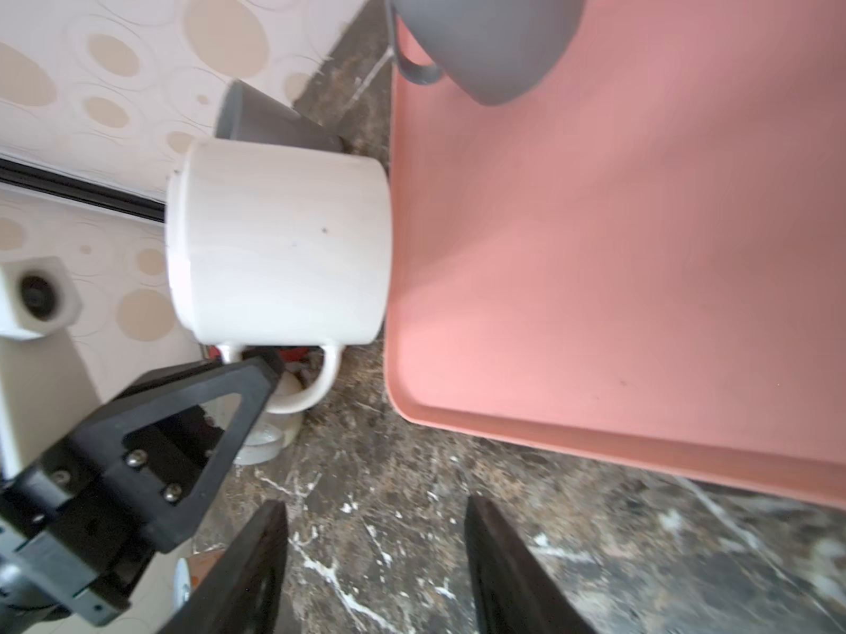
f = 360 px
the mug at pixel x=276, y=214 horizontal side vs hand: Left
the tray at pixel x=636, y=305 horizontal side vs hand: Right
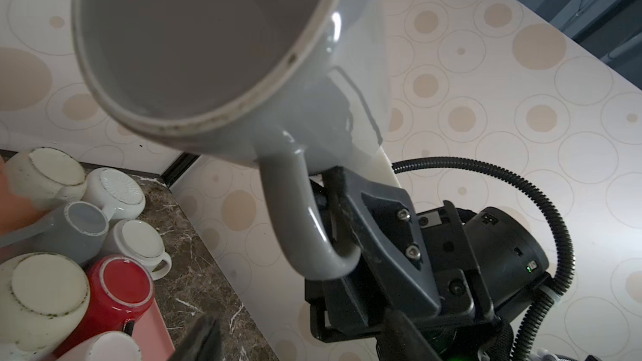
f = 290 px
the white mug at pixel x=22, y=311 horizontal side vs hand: Left
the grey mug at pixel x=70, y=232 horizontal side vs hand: Left
